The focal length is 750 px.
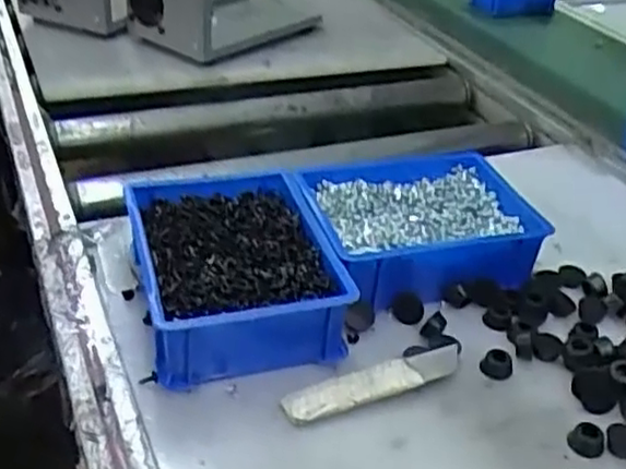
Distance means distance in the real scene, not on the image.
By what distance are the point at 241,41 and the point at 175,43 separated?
0.351ft

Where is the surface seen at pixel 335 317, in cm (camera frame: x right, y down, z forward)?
(1.7, 6.1, 54.5)

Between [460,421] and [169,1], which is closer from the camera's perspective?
[460,421]

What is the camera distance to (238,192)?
664mm

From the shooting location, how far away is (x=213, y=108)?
3.112ft

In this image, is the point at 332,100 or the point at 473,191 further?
the point at 332,100

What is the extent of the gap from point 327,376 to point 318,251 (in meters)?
0.098

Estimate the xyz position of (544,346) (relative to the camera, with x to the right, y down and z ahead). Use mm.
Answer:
(185, 90, 591)

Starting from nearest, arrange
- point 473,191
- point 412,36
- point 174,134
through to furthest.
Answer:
point 473,191 → point 174,134 → point 412,36

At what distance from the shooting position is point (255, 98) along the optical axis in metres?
0.968

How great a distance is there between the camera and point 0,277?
1.269m

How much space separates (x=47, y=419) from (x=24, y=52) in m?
0.742

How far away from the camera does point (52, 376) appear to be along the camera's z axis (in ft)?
4.551

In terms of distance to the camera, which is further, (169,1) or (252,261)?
(169,1)

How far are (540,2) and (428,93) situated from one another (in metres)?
0.413

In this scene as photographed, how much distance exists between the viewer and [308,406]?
51.9cm

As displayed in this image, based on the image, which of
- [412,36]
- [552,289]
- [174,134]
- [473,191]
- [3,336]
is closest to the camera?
[552,289]

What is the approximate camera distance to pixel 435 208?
0.692 meters

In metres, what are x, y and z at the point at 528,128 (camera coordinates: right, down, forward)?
(0.293, -0.145, 1.007)

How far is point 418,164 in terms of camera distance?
2.357ft

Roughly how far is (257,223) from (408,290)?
139 millimetres

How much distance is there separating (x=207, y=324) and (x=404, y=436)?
156 mm

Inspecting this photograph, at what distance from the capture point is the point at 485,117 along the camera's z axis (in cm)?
104.7
